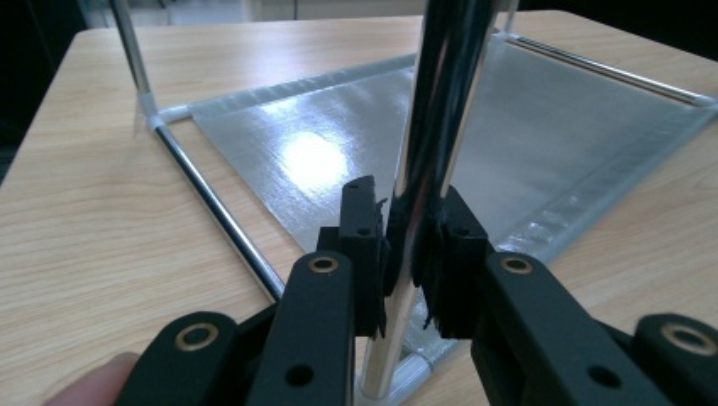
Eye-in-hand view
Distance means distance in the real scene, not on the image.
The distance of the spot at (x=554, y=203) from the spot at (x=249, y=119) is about 24.0 cm.
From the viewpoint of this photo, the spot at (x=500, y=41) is 52.1 cm away.
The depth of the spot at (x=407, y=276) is 9.2 cm.
